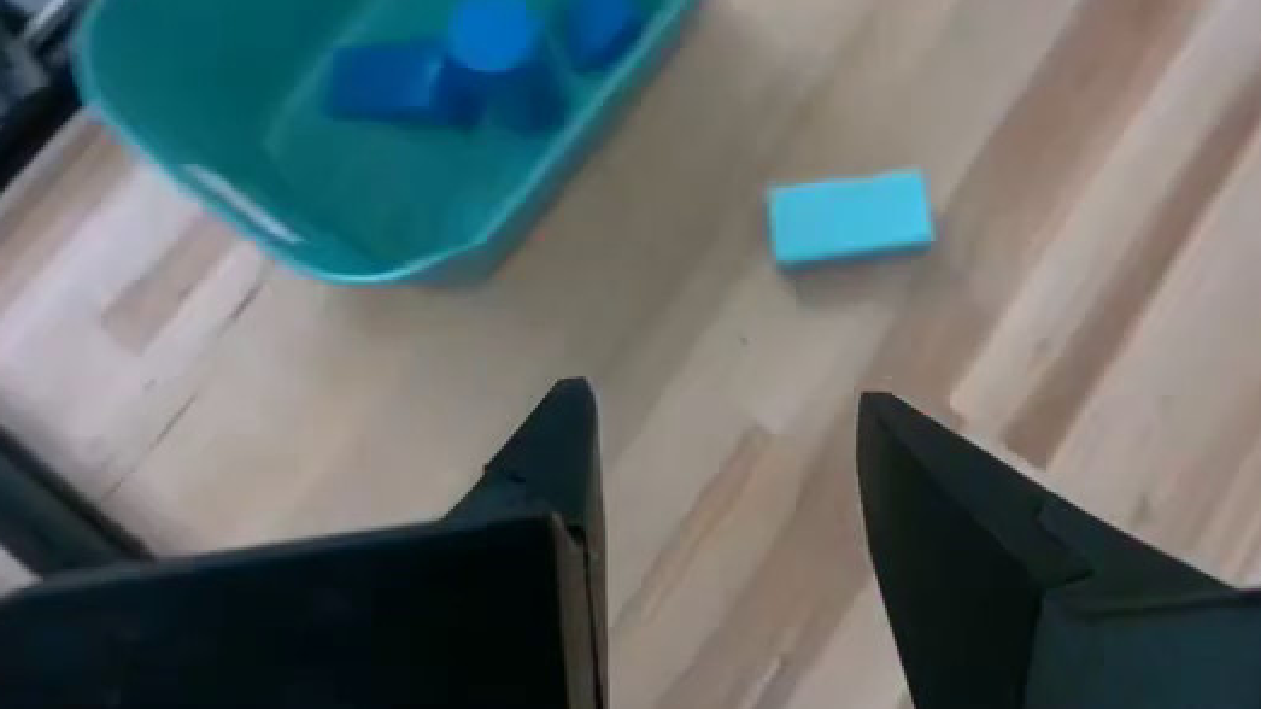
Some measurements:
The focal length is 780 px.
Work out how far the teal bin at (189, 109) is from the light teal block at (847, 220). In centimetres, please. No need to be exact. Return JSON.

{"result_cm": 24}

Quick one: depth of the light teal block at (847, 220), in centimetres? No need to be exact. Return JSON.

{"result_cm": 30}

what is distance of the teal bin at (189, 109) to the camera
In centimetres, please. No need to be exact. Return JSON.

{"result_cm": 28}

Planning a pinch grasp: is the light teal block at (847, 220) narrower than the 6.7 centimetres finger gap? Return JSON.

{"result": true}

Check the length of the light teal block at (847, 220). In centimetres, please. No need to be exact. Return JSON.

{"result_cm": 6}

